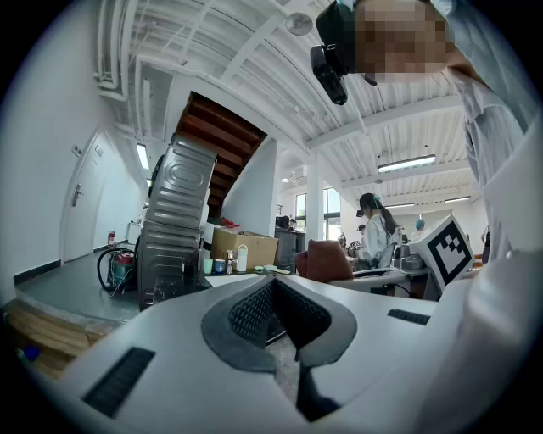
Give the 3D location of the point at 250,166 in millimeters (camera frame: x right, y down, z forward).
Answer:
(-419, -921, 2328)

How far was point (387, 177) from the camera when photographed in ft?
8.14

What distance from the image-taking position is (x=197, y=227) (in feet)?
3.55

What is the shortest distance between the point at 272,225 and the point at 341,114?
1.97m

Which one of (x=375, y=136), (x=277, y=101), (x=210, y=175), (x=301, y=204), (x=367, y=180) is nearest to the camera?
(x=210, y=175)

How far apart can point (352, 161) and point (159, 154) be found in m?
4.33

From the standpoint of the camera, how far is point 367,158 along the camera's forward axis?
2.36 meters

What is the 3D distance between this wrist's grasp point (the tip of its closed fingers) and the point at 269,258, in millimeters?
1284

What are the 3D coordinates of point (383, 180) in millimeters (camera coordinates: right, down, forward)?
(2743, -861, 2522)

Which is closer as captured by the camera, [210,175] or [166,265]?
[166,265]

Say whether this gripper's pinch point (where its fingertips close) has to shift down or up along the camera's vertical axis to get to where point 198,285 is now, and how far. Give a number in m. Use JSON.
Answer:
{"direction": "down", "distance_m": 0.327}

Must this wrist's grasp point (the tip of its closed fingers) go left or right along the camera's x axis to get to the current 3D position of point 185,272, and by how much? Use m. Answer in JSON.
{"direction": "left", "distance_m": 0.572}

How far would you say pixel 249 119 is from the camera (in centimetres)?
150.3

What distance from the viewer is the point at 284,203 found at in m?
4.39

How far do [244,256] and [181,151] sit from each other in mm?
1145

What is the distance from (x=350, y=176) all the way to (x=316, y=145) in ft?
6.07

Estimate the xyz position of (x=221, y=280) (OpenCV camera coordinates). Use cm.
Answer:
(-33.2, 42.0, 73.7)

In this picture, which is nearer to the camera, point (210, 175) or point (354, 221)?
point (210, 175)

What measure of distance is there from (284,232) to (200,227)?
1195 mm

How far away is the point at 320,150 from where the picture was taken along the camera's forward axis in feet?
7.89

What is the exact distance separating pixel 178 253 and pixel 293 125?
7.732 feet

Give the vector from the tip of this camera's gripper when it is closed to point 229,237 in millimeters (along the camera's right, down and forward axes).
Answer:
(-400, 155, 1009)

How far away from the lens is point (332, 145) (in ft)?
7.24

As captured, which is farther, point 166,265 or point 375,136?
point 375,136

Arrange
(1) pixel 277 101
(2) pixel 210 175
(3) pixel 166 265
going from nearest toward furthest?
1. (3) pixel 166 265
2. (2) pixel 210 175
3. (1) pixel 277 101

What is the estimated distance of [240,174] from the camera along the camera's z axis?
2.38 m

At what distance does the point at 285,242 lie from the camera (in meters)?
1.93
